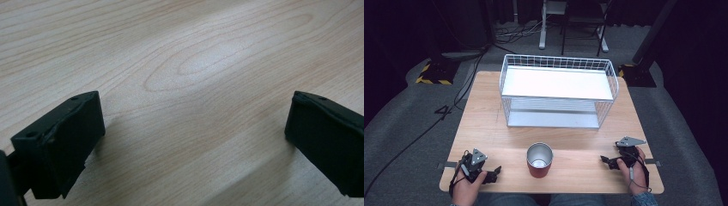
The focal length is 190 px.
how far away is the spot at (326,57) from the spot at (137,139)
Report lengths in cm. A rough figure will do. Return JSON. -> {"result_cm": 14}
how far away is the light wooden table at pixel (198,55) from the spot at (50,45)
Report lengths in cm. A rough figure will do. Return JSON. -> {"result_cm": 10}
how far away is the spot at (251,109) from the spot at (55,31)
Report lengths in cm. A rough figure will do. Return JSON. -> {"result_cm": 15}
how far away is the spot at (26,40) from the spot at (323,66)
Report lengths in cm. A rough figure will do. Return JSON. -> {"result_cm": 21}
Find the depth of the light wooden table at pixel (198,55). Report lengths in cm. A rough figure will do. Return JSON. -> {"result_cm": 13}
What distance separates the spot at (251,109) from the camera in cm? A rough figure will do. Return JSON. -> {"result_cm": 11}
